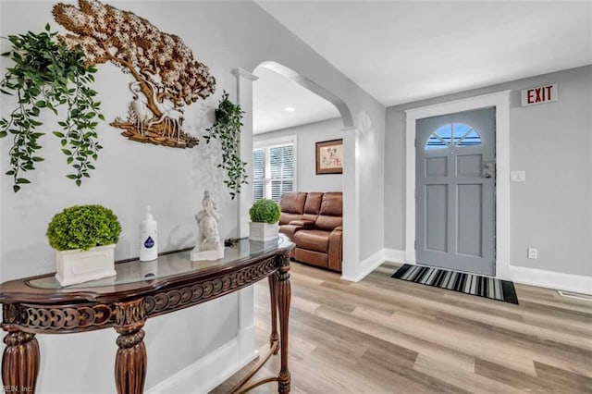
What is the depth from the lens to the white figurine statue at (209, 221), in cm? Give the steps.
Edge pixels: (208, 190), (204, 261)
Physical span parallel to the image plane: about 30.8 cm
Span in pixels = sqrt((208 - 204)^2 + (261 - 190)^2) = 71 px
Focal length: about 260 px
Depth = focal length * physical span / span in pixels = 260 * 30.8 / 71 = 112.8 cm
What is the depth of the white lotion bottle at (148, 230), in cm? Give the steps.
Edge pixels: (148, 206), (148, 261)
Physical span parallel to the image plane: about 22.9 cm
Span in pixels = 261 - 206 = 55 px
Depth = focal length * physical span / span in pixels = 260 * 22.9 / 55 = 108.3 cm
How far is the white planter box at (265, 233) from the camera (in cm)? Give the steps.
Edge pixels: (249, 231), (278, 232)
Physical span parallel to the image plane: about 16.8 cm
Span in pixels = sqrt((278 - 249)^2 + (232 - 231)^2) = 29 px
Depth = focal length * physical span / span in pixels = 260 * 16.8 / 29 = 150.6 cm
